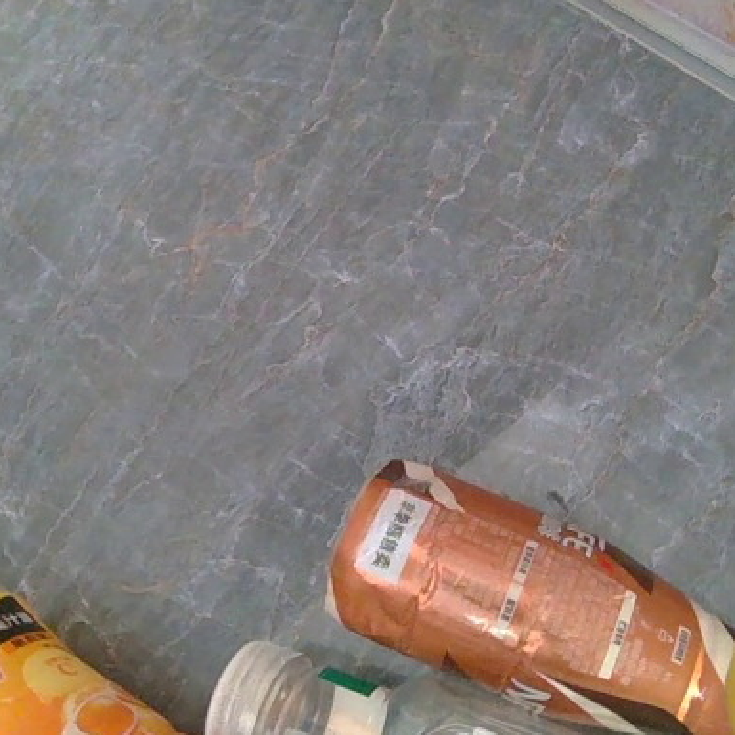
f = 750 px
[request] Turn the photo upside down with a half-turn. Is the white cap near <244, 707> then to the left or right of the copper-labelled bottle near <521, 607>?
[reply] Right.
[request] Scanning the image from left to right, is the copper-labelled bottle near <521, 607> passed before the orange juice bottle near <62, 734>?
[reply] No.
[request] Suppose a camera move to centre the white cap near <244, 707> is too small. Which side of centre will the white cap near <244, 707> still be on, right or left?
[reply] Left.
